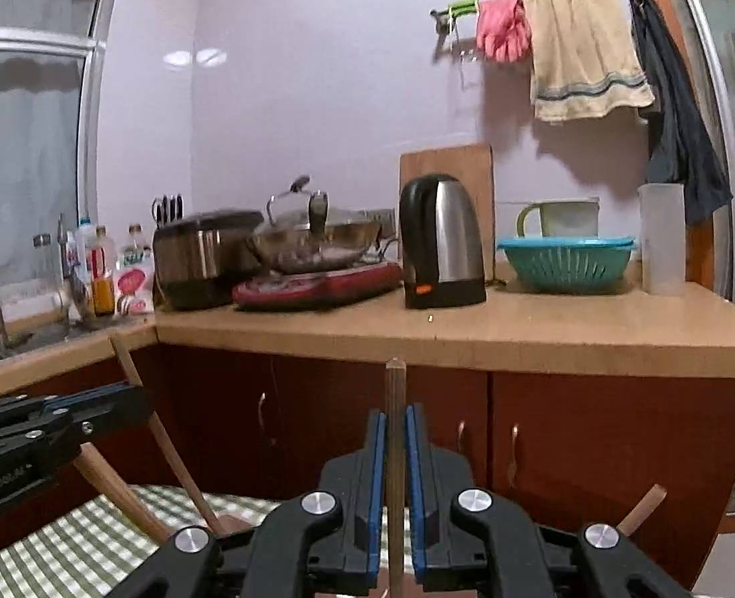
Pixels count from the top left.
Q: Quick one: depth of point (x=500, y=92)?
A. 0.229 meters
B. 1.855 meters
C. 0.459 meters
D. 0.923 meters
A: D. 0.923 meters
Q: Is it point (x=170, y=477) or point (x=358, y=333) that's closer to the camera?
A. point (x=170, y=477)
B. point (x=358, y=333)
A: B. point (x=358, y=333)
Q: I'm trying to figure out if point (x=711, y=160) or point (x=115, y=108) is closer to the camera. Which?
A. point (x=711, y=160)
B. point (x=115, y=108)
A: A. point (x=711, y=160)
